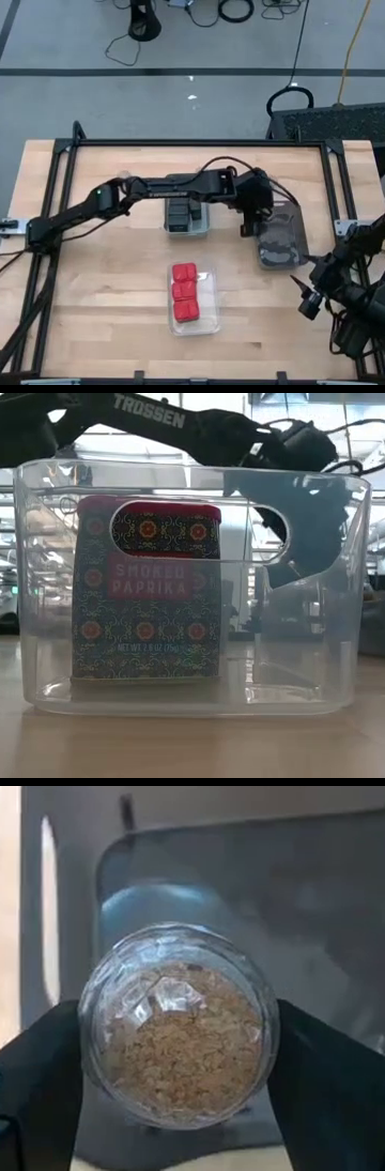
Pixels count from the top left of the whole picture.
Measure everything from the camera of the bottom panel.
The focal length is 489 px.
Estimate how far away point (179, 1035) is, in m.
0.087
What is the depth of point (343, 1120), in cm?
7.1
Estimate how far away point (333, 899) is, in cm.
20.0
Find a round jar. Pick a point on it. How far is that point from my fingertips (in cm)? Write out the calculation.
Where the fingertips would meet: pixel (174, 1029), depth ≈ 11.0 cm
Round jar: pixel (179, 1023), depth ≈ 8.7 cm
Ahead = object depth − fingertip depth = 8.7 − 11.0 = -2.3 cm
Right of the fingertips ≈ -0.1 cm
Down from the fingertips ≈ -0.5 cm
Total distance = √(ahead² + right² + down²) = √((-2.3)² + (-0.1)² + (-0.5)²) = 2.4 cm
